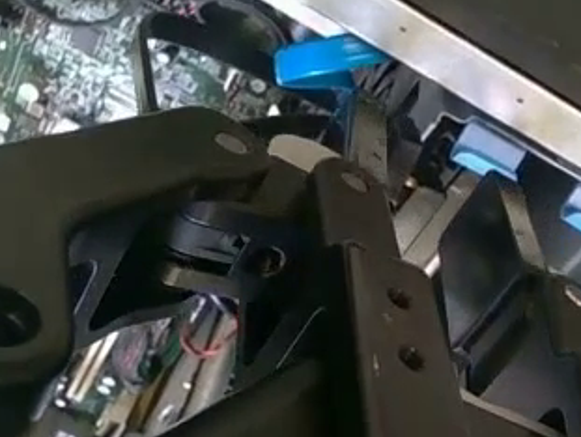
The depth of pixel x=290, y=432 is 0.080 m.
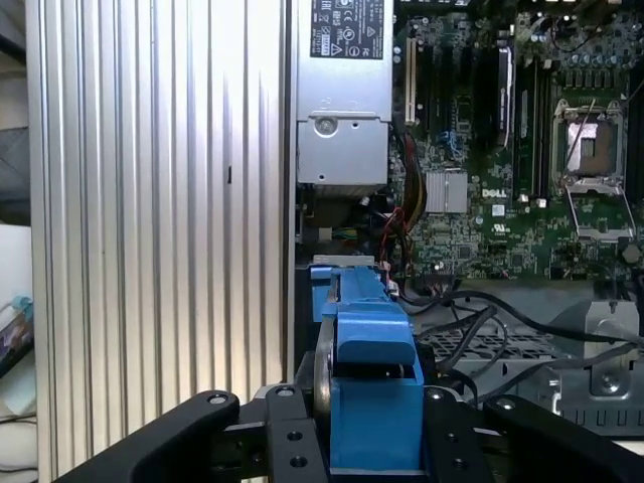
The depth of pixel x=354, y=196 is 0.381 m.
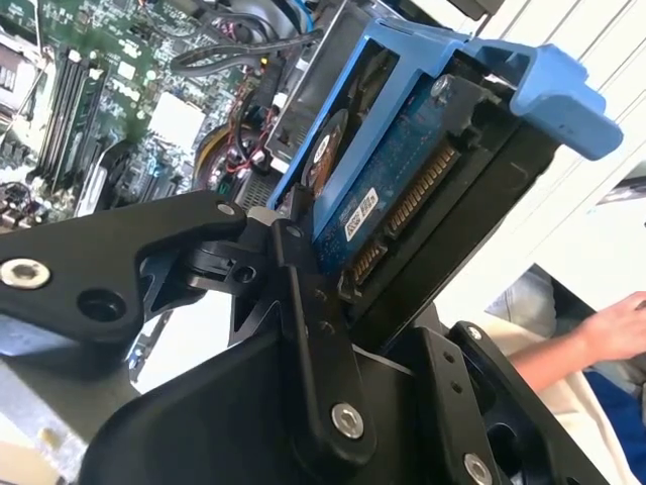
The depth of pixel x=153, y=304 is 0.097 m.
